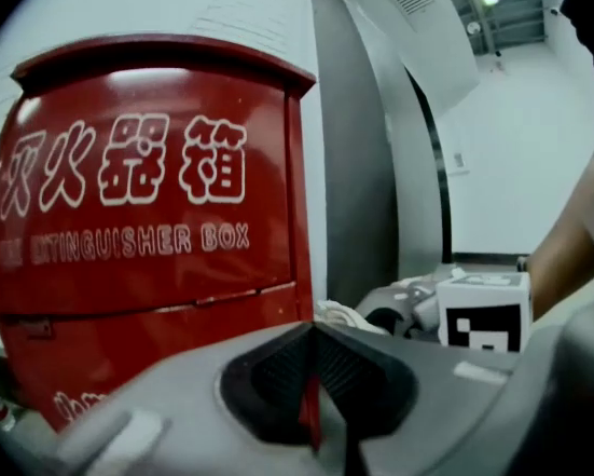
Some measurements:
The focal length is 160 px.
i need the depth for the surface at <267, 367>
[mm] Format: JSON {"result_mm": 62}
Along the viewing direction, how far away is the surface at <436, 296>? [mm] Format: JSON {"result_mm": 92}
quick q: the surface at <317, 294> farther from cam than the surface at <400, 163>? Format: JSON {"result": true}
i need the depth for the surface at <348, 149>
[mm] Format: JSON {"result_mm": 351}
Taking 540 mm as the threshold, is the surface at <334, 150> beyond it from the camera? Format: JSON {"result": false}
Estimate depth: the surface at <353, 252>. [mm] Format: JSON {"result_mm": 367}
Find the distance between the surface at <353, 252> and the surface at <317, 294>. [mm] Format: JSON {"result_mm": 162}
